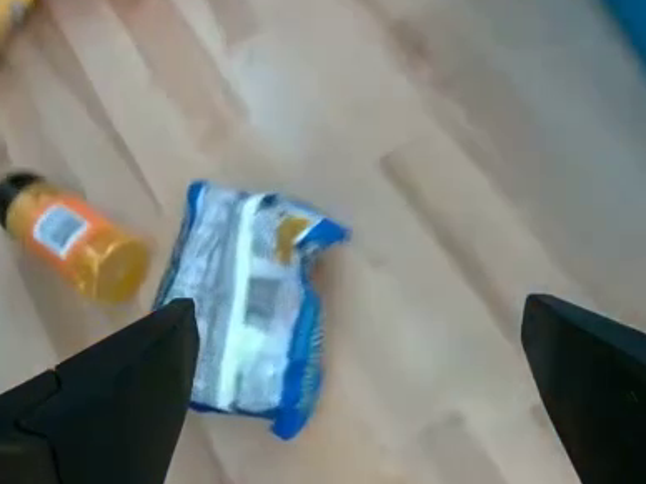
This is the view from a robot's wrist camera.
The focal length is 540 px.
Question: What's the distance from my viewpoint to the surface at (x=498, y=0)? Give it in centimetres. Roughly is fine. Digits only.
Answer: 30

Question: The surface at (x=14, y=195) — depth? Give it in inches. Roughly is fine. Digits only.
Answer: 14

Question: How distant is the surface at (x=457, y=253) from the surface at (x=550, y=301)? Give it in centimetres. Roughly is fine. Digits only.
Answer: 18

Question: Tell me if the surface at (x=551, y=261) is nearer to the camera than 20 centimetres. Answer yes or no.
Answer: No.

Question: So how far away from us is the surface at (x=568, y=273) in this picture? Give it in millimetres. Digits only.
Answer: 271

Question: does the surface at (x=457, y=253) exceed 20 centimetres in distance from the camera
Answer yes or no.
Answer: Yes.

